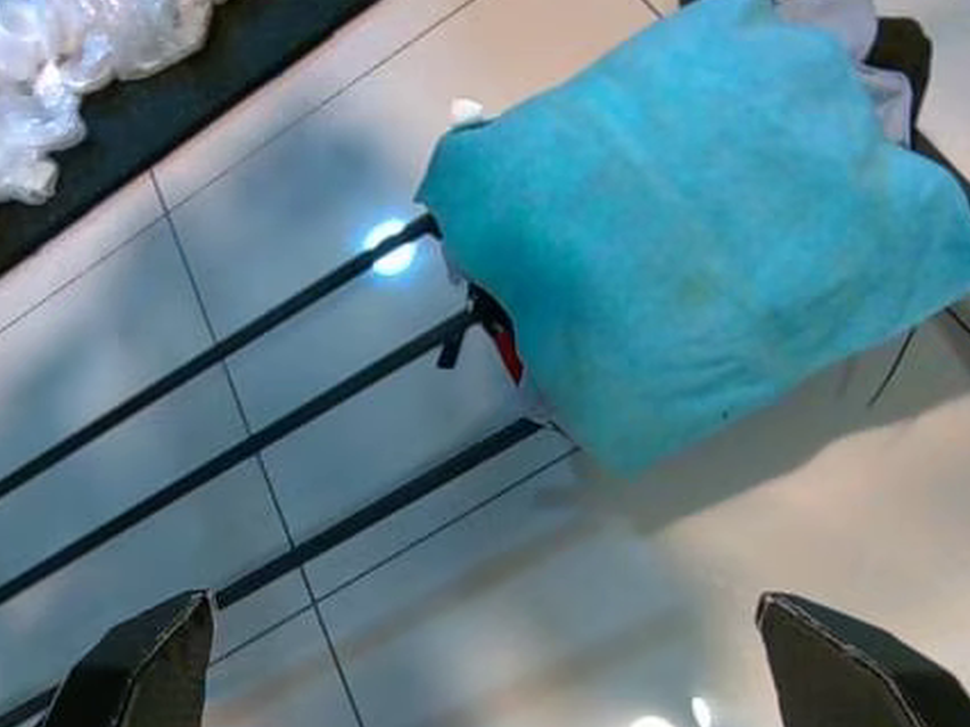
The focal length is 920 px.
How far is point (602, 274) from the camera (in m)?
0.588
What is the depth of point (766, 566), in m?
0.668
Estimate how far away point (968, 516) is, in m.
0.630
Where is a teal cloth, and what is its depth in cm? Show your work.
Position in the image: (695, 224)
Opposite edges: (513, 318), (877, 124)
Span in the image = √((877 − 513)² + (318 − 124)²) = 412 px
Physical span ≈ 25.4 cm
Distance from the camera = focal length × physical span / span in the image = 920 × 25.4 / 412 = 56.7 cm
